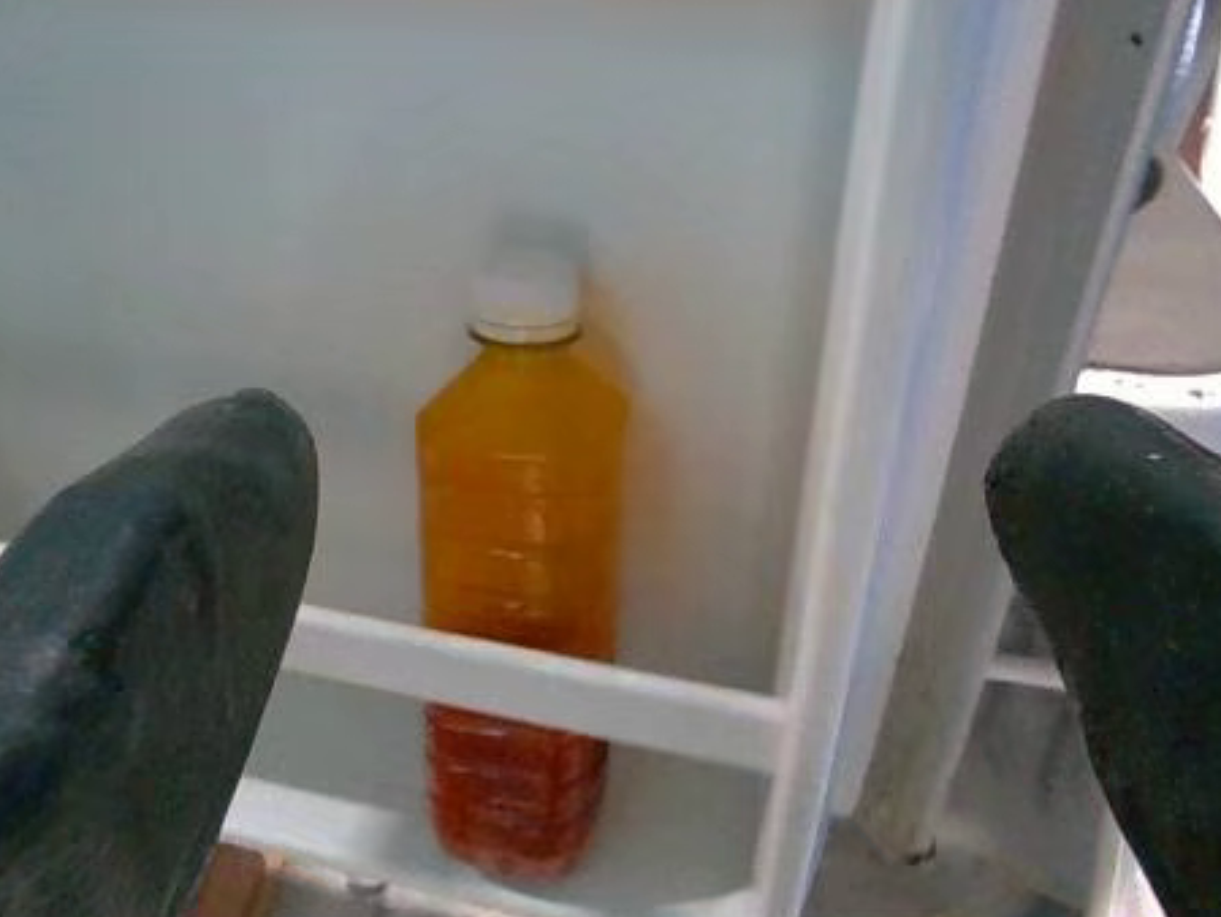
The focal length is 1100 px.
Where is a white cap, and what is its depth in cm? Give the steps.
Location: (525, 294)
Edge pixels: (473, 297), (576, 297)
Apparent size = 576 − 473 = 103 px
Real size ≈ 2.9 cm
Distance = focal length × real size / apparent size = 1100 × 2.9 / 103 = 31.0 cm
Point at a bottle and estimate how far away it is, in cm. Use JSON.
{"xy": [519, 440], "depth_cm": 29.9}
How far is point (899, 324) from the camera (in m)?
0.225
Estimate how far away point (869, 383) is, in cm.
23.2
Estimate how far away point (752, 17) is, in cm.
25.2
